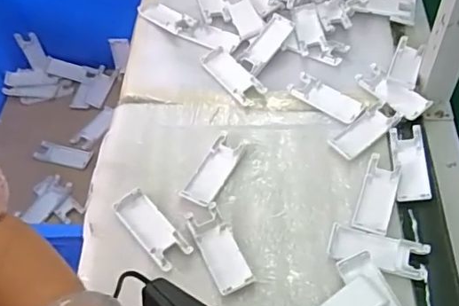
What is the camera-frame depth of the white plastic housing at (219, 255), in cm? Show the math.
Edge pixels: (189, 211), (230, 295)
Real span across the view: about 10.2 cm
Span in the image = sqrt((230 - 189)^2 + (295 - 211)^2) = 93 px
Focal length: about 520 px
Depth = focal length * real span / span in the image = 520 * 10.2 / 93 = 57.0 cm
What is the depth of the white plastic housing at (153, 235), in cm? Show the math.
Edge pixels: (115, 203), (171, 269)
Real span across the view: about 9.8 cm
Span in the image = sqrt((171 - 115)^2 + (269 - 203)^2) = 87 px
Depth = focal length * real span / span in the image = 520 * 9.8 / 87 = 58.6 cm
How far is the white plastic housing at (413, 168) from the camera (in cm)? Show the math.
Edge pixels: (413, 125), (424, 200)
Real span across the view: about 9.4 cm
Span in the image = sqrt((424 - 413)^2 + (200 - 125)^2) = 76 px
Depth = focal length * real span / span in the image = 520 * 9.4 / 76 = 64.3 cm
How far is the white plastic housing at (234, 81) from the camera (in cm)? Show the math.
Edge pixels: (211, 51), (260, 100)
Real span across the view: about 9.7 cm
Span in the image = sqrt((260 - 211)^2 + (100 - 51)^2) = 69 px
Depth = focal length * real span / span in the image = 520 * 9.7 / 69 = 73.1 cm
